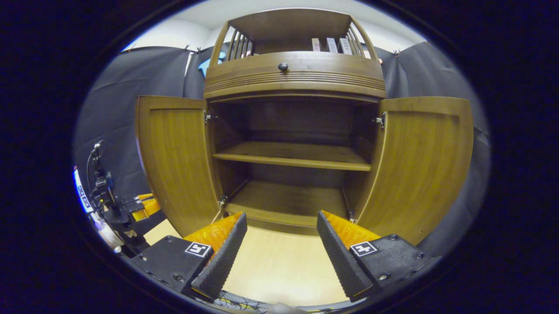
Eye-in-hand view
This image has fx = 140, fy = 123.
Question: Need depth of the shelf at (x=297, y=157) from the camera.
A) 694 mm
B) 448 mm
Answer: B

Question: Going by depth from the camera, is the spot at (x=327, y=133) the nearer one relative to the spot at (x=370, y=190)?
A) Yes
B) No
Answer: B

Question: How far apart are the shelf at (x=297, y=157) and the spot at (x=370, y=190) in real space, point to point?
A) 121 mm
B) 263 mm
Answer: B

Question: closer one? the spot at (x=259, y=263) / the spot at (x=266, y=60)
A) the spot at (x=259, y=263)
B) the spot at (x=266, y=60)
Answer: B

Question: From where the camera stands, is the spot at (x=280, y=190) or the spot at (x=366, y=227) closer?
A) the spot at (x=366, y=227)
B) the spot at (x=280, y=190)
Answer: A

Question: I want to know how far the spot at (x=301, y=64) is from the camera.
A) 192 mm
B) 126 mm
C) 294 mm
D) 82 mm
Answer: C

